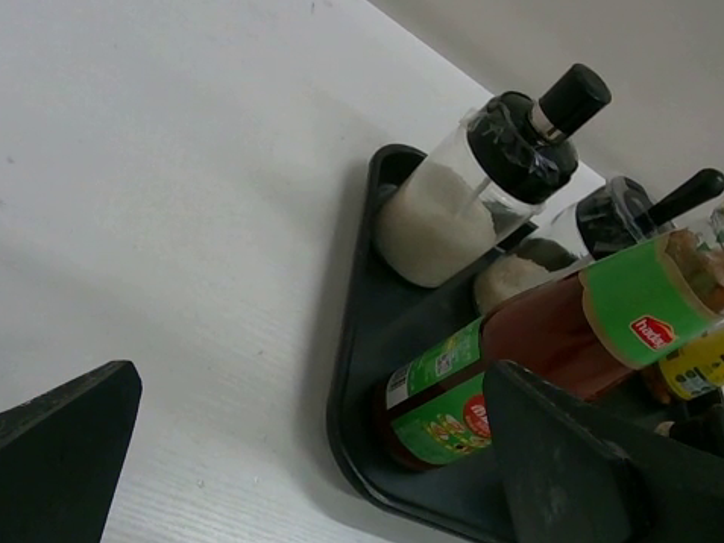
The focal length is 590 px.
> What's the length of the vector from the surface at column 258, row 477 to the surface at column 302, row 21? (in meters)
0.34 m or so.
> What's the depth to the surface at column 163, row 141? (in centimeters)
Approximately 31 cm.
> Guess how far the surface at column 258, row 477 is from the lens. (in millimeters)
I'd say 245 mm.
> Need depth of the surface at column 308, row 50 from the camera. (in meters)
That's 0.43 m.
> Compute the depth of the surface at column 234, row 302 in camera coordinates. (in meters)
0.28 m from the camera.
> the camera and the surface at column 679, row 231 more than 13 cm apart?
yes
